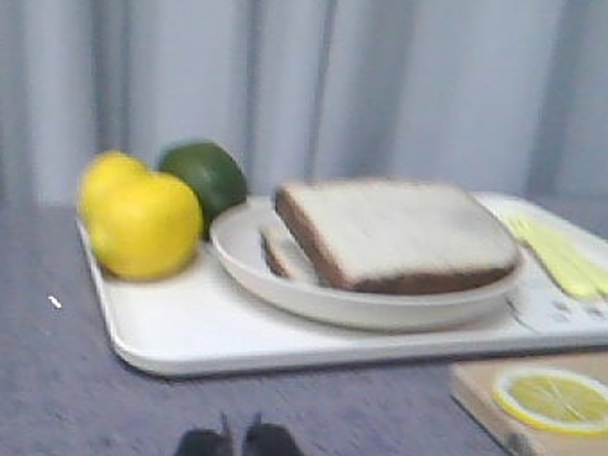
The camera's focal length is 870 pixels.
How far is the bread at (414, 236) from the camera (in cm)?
55.1
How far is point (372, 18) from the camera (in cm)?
74.4
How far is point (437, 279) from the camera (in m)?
0.507
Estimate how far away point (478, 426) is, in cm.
41.9
